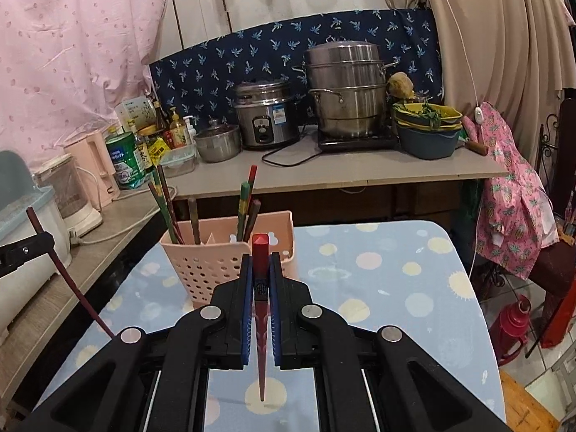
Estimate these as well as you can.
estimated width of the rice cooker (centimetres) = 23.0
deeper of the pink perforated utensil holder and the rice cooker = rice cooker
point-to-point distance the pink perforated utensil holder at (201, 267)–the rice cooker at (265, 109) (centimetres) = 71.1
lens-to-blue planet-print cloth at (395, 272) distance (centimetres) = 38.2
